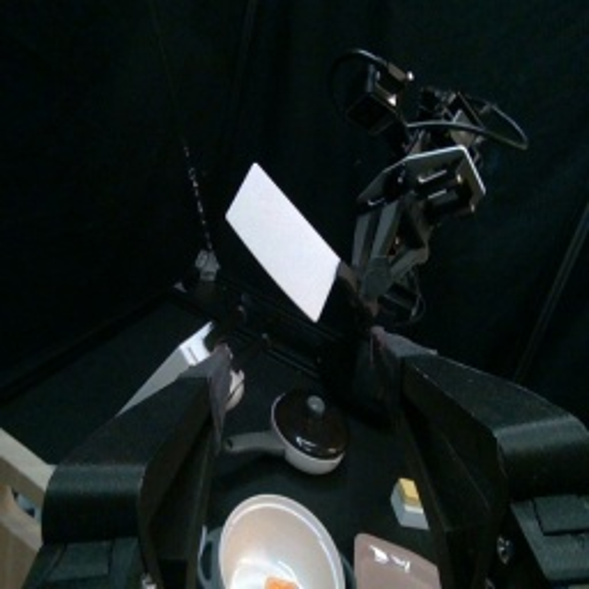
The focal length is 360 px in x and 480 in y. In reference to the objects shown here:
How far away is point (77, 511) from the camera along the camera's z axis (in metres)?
0.070

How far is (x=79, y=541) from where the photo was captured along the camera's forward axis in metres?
0.070

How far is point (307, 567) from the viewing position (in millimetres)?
337

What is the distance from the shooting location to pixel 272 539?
34.7 cm

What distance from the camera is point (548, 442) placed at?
2.82 inches

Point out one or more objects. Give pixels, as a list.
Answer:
- cleaver (288, 238)

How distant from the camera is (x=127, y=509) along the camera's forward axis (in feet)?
0.228
